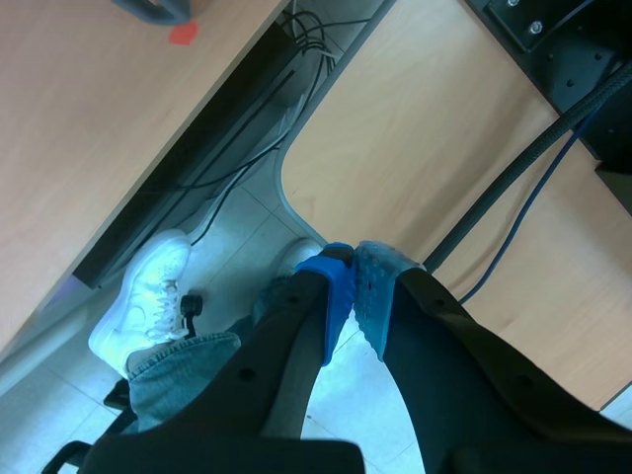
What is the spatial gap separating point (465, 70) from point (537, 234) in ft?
0.585

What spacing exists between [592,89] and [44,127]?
519 millimetres

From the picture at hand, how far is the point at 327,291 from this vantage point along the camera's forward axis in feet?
0.334

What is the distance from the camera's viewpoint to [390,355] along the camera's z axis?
0.108 meters

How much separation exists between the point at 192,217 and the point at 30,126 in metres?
0.808

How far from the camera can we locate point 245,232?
1.189 meters

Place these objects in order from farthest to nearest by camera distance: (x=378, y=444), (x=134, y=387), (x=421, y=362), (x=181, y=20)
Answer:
1. (x=378, y=444)
2. (x=134, y=387)
3. (x=181, y=20)
4. (x=421, y=362)

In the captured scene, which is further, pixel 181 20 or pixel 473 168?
pixel 473 168

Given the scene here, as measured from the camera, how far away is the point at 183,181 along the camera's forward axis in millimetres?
556

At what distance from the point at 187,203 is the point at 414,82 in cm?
48.1

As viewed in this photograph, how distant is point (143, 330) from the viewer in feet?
2.101

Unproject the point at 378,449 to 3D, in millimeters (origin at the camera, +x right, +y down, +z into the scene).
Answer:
(221, 767, 1441)

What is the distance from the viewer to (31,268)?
0.416 meters

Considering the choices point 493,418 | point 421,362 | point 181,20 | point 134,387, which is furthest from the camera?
point 134,387

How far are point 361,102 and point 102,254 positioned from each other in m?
0.451

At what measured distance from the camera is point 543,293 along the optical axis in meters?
0.412

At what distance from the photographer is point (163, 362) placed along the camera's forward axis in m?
0.635

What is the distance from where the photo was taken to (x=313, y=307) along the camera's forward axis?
90 mm

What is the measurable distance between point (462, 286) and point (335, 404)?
3.615 feet

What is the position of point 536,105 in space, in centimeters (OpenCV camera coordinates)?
(20.3, -13.1, 35.9)

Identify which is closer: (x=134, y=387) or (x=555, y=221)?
(x=555, y=221)

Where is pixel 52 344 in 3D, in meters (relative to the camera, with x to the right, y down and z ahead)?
(-0.454, 0.169, 0.654)

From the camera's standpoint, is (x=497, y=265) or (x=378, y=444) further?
(x=378, y=444)
